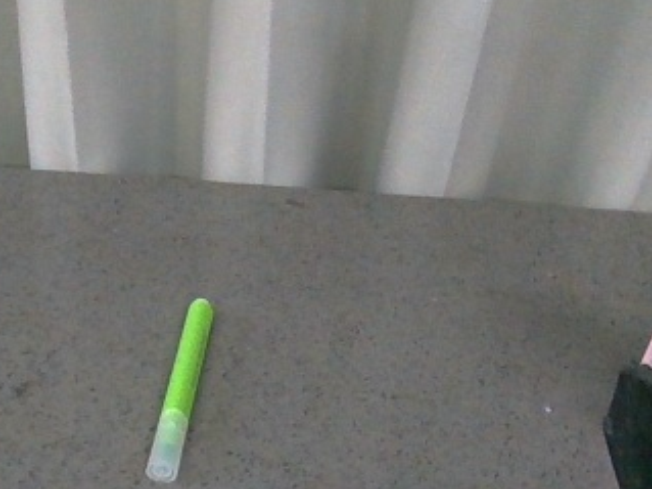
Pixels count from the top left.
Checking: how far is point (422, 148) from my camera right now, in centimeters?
66
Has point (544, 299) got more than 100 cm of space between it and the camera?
no
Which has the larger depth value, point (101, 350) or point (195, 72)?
point (195, 72)
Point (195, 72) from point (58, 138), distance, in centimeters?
12
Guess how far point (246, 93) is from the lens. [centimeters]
63
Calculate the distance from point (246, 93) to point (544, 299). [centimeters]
26
